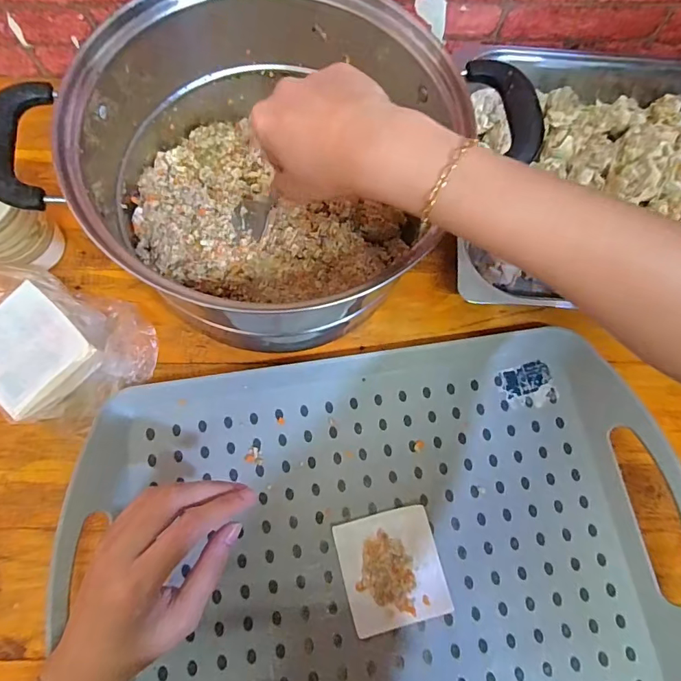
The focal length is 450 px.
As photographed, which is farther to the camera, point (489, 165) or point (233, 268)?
point (233, 268)

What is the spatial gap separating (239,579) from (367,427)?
0.15 metres

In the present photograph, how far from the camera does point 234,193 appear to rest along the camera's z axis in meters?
0.39

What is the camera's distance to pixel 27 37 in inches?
15.54

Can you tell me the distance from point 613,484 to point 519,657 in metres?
0.15

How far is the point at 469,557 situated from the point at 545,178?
0.28 meters

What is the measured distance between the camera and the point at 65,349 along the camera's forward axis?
34.0 centimetres

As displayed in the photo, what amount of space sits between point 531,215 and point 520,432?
230 millimetres

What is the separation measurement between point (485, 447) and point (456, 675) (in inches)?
6.37

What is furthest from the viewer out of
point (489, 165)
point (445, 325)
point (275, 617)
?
point (445, 325)

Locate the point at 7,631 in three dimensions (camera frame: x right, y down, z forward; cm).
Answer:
(-23.9, 20.8, 31.3)

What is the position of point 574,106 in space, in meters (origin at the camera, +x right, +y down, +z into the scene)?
(0.223, -0.225, 0.443)

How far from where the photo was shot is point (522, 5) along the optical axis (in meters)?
0.41

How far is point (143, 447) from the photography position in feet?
1.15

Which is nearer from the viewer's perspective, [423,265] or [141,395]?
[141,395]

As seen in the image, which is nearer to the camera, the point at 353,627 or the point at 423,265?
the point at 353,627

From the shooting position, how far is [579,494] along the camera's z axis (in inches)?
14.66

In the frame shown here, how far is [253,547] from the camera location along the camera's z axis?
34.3 cm

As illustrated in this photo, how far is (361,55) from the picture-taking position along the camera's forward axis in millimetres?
349

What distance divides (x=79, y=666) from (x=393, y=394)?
270 millimetres

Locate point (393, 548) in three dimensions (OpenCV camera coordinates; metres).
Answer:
(0.039, 0.158, 0.350)

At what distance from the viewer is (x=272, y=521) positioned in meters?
0.35

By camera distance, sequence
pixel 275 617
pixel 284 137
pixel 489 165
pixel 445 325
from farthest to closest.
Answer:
pixel 445 325, pixel 275 617, pixel 284 137, pixel 489 165
